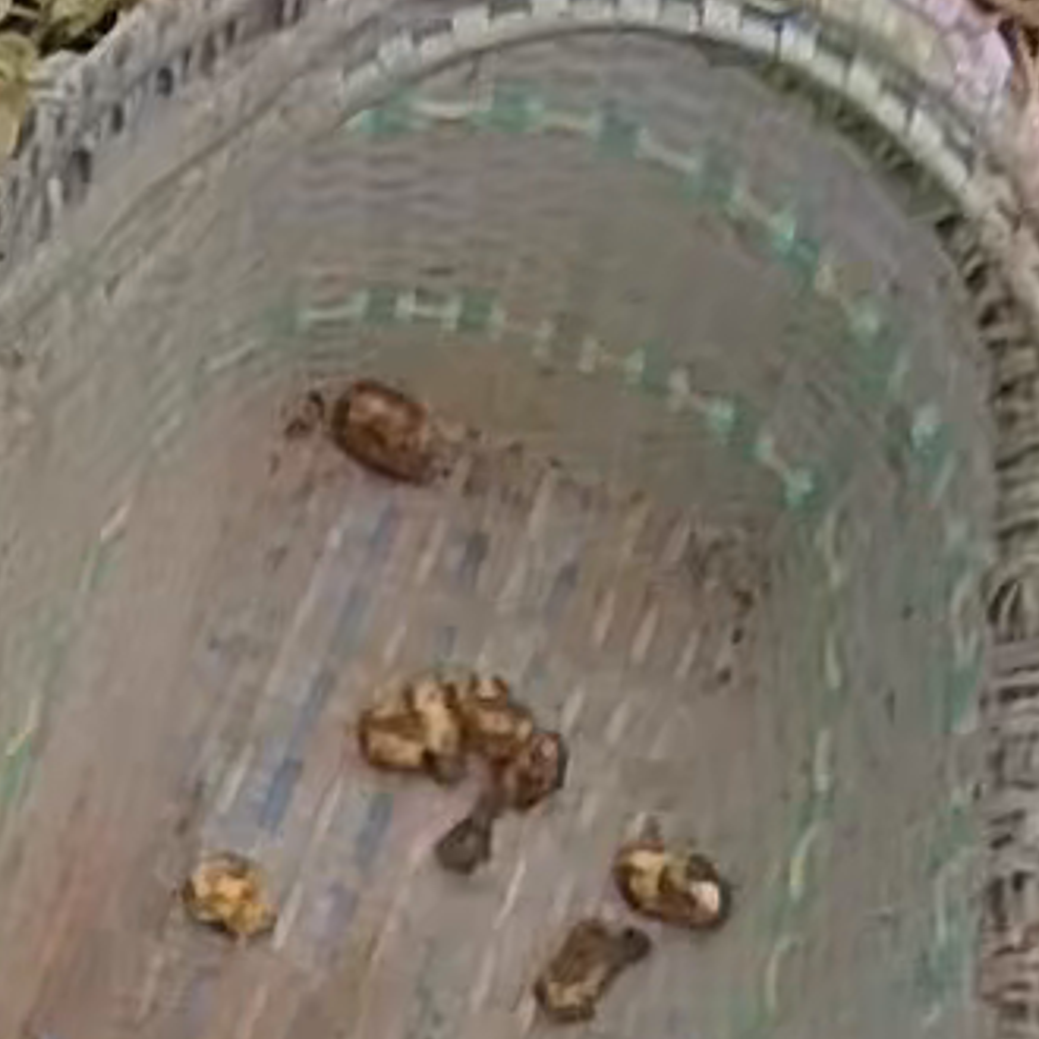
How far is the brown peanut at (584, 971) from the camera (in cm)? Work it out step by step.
Edges: (630, 922), (543, 1018)
Physical size ≈ 3.4 cm
Size in pixels = √((630 - 543)² + (1018 - 922)²) = 130 px
Focal length ≈ 2130 px
Depth = focal length × physical size / size in pixels = 2130 × 3.4 / 130 = 55.7 cm
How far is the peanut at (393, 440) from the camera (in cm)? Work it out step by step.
Edges: (332, 404), (452, 470)
Physical size ≈ 4.1 cm
Size in pixels = √((452 - 332)² + (470 - 404)²) = 137 px
Depth = focal length × physical size / size in pixels = 2130 × 4.1 / 137 = 63.7 cm
